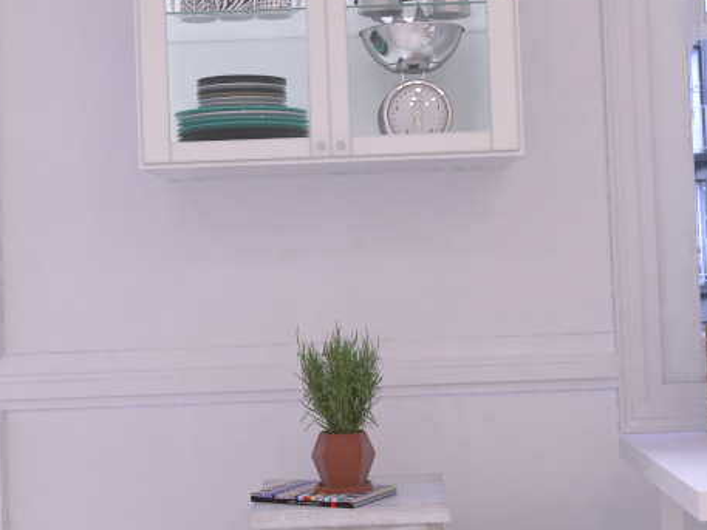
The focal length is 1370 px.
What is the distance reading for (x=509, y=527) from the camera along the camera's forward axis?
3.31 meters

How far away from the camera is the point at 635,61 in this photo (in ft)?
10.8

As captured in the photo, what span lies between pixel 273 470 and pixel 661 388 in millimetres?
953

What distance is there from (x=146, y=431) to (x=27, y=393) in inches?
11.7

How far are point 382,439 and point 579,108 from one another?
928 mm

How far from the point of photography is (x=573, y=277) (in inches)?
130

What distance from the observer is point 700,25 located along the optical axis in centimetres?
343

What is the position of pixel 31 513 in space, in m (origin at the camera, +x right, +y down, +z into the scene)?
(-0.77, 0.60, 3.32)

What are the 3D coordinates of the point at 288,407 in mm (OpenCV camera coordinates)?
(-156, 341, 3313)

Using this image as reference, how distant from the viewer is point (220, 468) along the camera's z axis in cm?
331

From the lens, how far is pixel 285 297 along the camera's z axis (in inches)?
130

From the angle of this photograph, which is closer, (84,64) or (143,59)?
(143,59)

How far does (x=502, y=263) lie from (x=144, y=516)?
41.4 inches

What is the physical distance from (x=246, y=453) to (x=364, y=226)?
0.61m

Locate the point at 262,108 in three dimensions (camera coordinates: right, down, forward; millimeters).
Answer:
(-194, -333, 2914)

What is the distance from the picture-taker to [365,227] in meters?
3.31

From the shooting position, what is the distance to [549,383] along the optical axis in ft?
10.8

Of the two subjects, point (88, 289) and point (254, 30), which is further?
point (88, 289)

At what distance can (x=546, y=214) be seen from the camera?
3.30m

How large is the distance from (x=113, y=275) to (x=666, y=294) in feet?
4.39

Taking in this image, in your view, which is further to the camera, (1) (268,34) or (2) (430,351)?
(2) (430,351)
